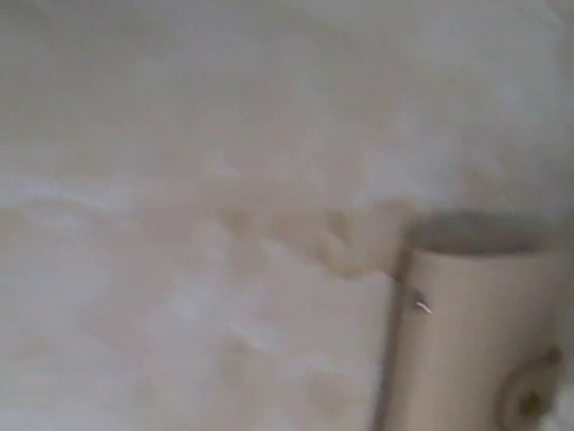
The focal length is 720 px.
Query: Need to know how much deeper the holder at 460,377 is than the spot at 96,122.
Result: 85 mm
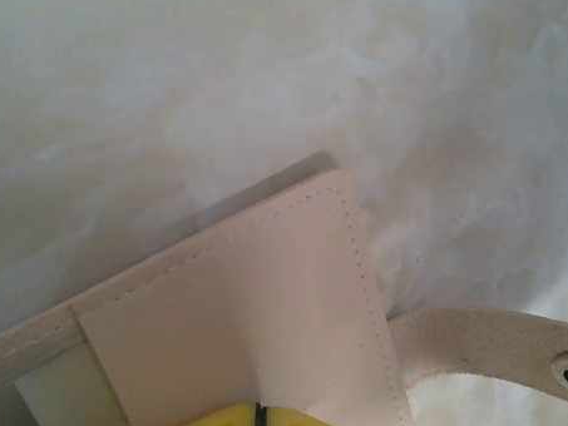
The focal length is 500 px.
Query: Need to know how much deeper the spot at 447,381 is than the spot at 332,422.
Result: 32 mm
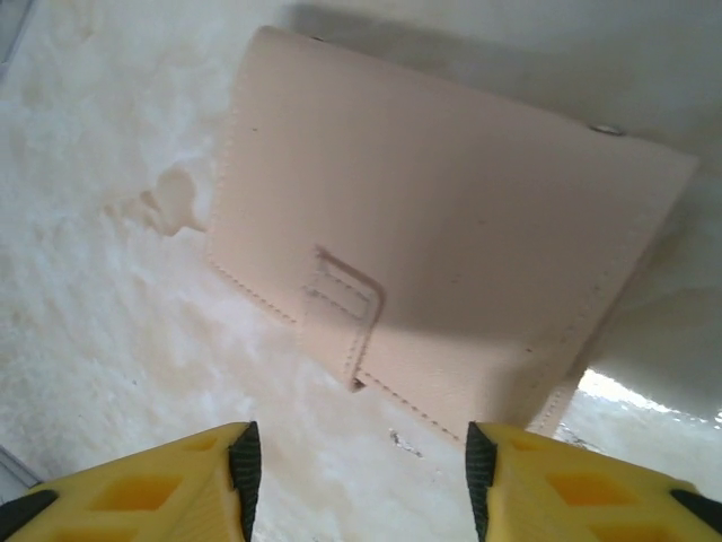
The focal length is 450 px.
Query: Need to know how much deeper the spot at 150,293 is than the spot at 663,141.
Result: 128 mm
